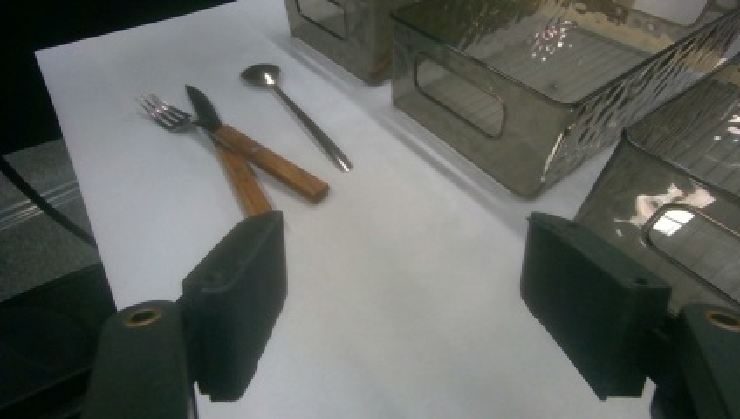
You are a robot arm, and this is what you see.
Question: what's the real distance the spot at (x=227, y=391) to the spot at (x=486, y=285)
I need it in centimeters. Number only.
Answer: 17.3

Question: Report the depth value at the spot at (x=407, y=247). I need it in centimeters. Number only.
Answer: 23.4

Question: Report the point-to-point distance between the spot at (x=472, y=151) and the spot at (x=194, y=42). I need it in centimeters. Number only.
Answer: 33.3

